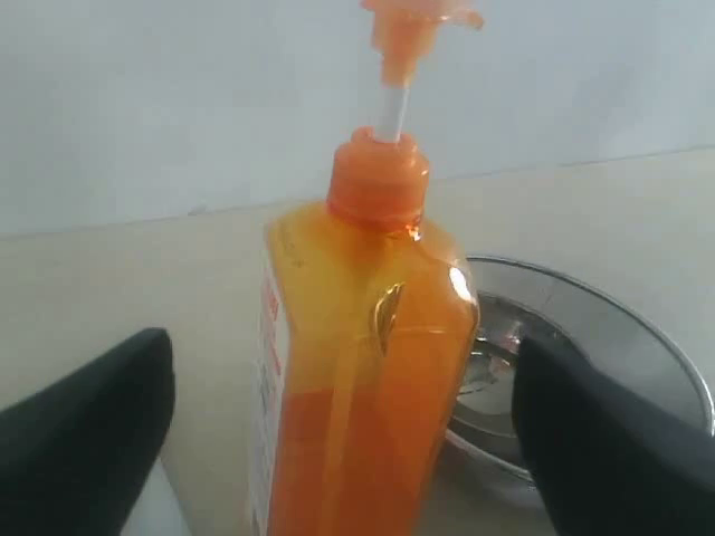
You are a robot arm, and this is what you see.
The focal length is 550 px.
Along the camera's viewing axis, the point at <689, 49> is 89.9 cm out.
The point at <695, 340> is at a depth of 51.0 cm.
The point at <371, 367> lies at roughly 19.3 cm from the camera.
The distance from the camera to the point at <65, 137> is 50.5 cm.
Comparing how far the point at <649, 383> and the point at <512, 83> are from the camera, the farther is the point at <512, 83>.
The point at <512, 83> lies at a distance from the point at <689, 49> of about 38.0 cm.
